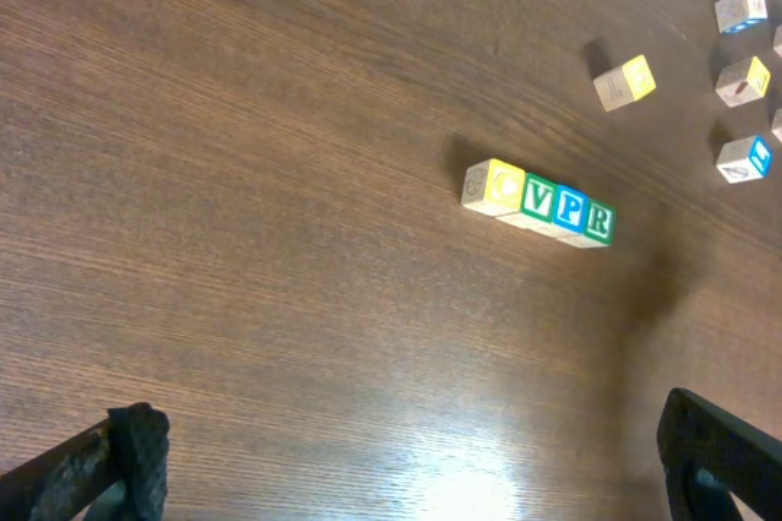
How much does the wrist need to advance for the fingertips to be even with the yellow block at pixel <637, 74> in cm?
34.3
On which side, left or right, of the fingers is the yellow block at pixel <637, 74>?
right
Up or down, and how much, to bring the fingers in line with the yellow block at pixel <637, 74> in the wrist camera picture in cm? Positive means down.
-4.1
